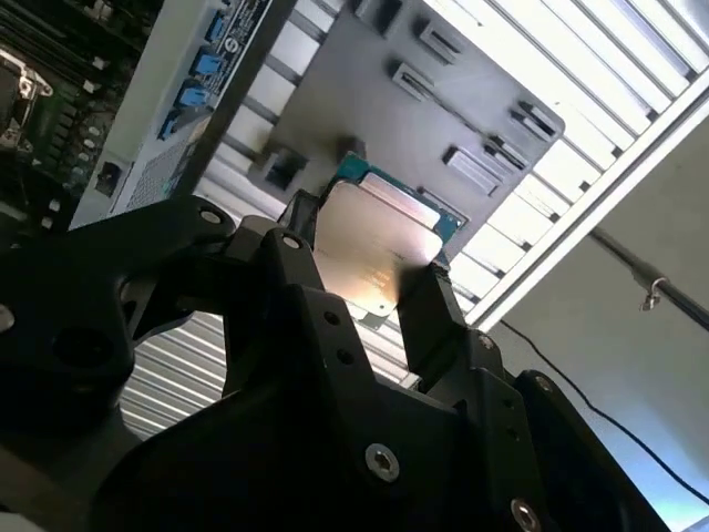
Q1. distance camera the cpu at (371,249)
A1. I'd say 145 millimeters.

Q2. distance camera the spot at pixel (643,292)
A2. I'd say 1479 millimeters.

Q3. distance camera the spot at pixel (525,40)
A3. I'd say 367 millimeters.

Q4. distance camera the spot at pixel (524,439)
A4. I'd say 84 millimeters.

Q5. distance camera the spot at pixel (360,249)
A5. I'd say 145 millimeters.

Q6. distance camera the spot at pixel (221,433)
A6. I'd say 65 millimeters.

